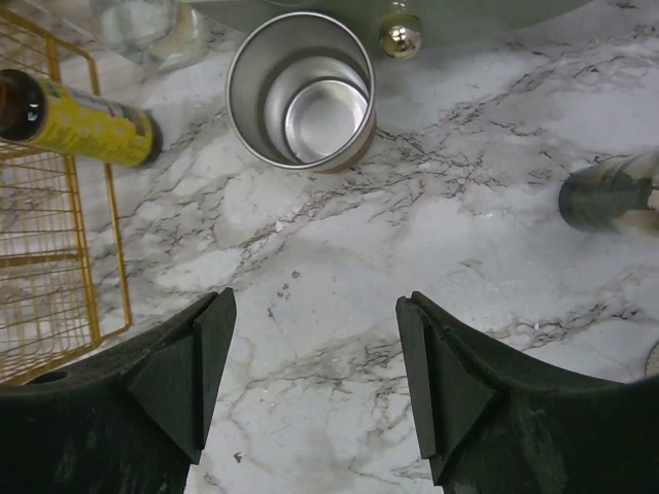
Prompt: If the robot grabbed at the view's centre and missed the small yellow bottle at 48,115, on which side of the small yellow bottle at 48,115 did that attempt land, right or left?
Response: Right.

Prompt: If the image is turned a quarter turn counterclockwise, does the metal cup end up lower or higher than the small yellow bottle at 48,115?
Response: Higher.

